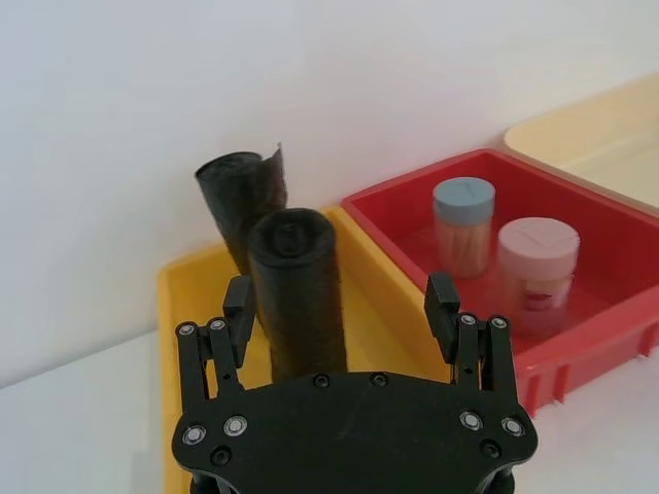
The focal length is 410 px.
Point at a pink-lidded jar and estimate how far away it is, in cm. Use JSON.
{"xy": [539, 247], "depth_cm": 27.2}
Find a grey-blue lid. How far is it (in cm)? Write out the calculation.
Pixel: (463, 201)
Edge pixels: (434, 201), (493, 201)
Span in pixels = 493 − 434 = 59 px
True span ≈ 4.8 cm
Depth = focal length × true span ÷ span in pixels = 410 × 4.8 ÷ 59 = 33.4 cm
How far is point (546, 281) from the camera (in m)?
0.27
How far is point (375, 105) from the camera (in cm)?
38.7
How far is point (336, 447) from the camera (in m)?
0.09
